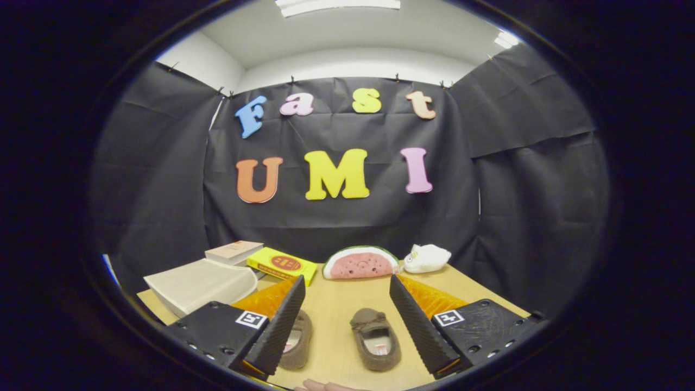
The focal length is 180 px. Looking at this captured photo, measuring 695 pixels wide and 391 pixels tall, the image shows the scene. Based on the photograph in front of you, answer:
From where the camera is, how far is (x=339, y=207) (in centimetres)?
93.4

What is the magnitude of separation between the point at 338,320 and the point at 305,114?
3.990 feet

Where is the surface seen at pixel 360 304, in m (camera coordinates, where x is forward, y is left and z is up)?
(0.432, -0.023, -0.367)

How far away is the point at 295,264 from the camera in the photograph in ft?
2.089

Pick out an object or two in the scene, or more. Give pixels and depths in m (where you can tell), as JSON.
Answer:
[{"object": "small white plush", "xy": [426, 258], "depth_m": 0.578}, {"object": "white book", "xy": [233, 252], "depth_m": 0.576}, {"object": "watermelon-slice plush", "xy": [360, 263], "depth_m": 0.600}, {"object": "yellow book", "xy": [282, 265], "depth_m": 0.591}, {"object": "storage box", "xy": [201, 283]}, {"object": "wooden table", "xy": [342, 304], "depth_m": 0.433}]

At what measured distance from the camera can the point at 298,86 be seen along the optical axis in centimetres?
102.2

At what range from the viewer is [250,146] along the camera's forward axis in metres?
1.000

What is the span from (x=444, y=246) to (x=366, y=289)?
24.60 inches

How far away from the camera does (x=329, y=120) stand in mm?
985

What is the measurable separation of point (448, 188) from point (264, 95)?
156.1 cm

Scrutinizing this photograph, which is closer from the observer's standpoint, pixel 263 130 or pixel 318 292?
pixel 318 292

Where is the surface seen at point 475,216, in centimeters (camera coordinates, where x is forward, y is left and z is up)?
(90.4, -78.2, -13.1)

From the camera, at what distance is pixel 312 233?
91.6cm

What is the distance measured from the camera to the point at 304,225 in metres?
0.922

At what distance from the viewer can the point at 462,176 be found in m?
0.924

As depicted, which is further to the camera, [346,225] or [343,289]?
[346,225]

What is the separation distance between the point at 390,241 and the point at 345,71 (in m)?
1.463
